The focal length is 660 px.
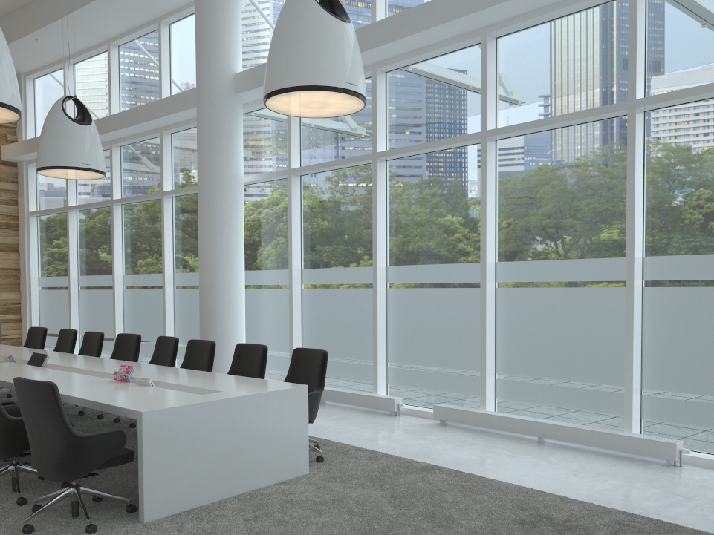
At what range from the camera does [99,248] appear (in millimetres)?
12954

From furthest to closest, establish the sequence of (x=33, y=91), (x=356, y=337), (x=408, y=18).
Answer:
(x=33, y=91)
(x=356, y=337)
(x=408, y=18)

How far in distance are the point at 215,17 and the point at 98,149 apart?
2464mm

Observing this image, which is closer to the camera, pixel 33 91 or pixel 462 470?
pixel 462 470

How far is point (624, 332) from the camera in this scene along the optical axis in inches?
243

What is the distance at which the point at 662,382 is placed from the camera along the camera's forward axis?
5908mm

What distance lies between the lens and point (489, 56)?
7209mm

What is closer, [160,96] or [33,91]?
[160,96]

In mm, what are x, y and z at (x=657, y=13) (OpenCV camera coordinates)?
(2681, -2261, 6076)

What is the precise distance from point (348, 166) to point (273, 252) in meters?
1.89

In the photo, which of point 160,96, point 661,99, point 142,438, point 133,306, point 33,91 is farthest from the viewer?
point 33,91

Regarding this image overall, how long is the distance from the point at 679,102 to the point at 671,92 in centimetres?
14

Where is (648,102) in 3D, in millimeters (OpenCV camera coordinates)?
(2569, -1452, 5931)

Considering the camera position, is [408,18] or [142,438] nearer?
[142,438]

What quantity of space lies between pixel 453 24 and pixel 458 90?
75 centimetres

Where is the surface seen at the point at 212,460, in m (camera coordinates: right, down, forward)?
(-1.02, 1.36, 4.56)

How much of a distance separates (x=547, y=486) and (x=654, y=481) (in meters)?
0.89

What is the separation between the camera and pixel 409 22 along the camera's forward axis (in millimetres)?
7437

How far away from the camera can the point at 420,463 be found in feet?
18.3

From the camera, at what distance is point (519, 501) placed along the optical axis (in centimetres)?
454

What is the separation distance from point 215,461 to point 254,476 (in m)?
0.40

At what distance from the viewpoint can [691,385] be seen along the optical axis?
5.73m

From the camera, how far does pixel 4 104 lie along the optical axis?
573 cm
